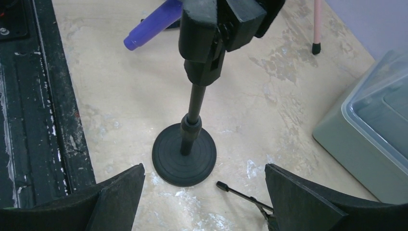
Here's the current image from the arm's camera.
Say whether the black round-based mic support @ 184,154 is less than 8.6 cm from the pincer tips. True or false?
false

